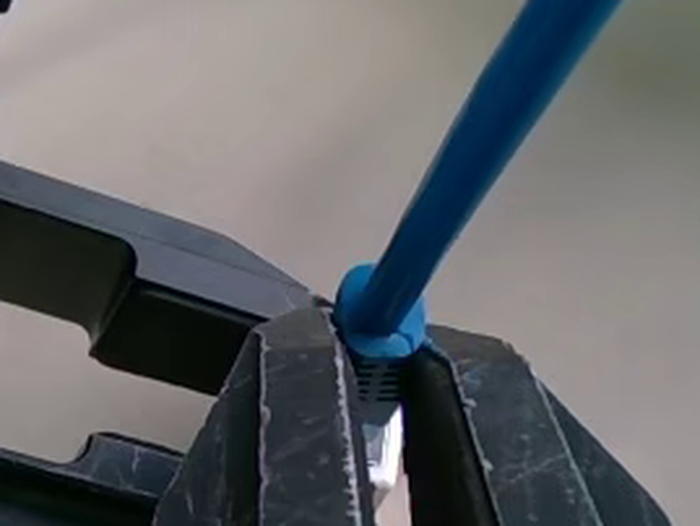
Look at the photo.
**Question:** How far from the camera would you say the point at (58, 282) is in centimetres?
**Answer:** 13.0 cm

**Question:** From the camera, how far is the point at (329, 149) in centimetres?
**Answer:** 19.1 cm

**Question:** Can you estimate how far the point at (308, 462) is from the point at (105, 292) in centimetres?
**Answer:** 6.0 cm

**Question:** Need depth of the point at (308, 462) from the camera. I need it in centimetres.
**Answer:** 7.9 cm

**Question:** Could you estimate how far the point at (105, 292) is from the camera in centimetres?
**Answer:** 13.0 cm

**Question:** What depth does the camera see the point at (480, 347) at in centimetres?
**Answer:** 10.5 cm

